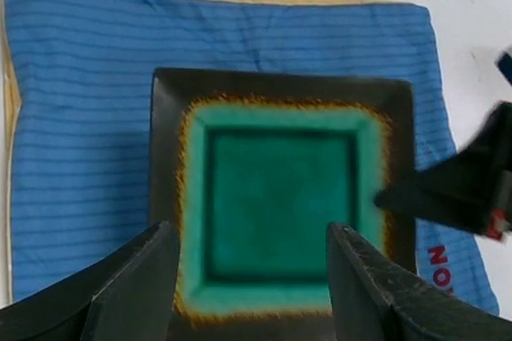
Which side would I find the blue fabric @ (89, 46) on relative to my fingers, left or right?
=> left
Work out how far left or right the square plate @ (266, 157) is from the claw. In cm, please. Leave out the unit. Use signs: + is right.
=> 0.5
Would the hand remain short of the blue fabric following a 21 centimeters forward move along its axis? Answer yes or no.
=> Yes
Range to the square plate (cm)? Leave out the unit.
=> 37.7
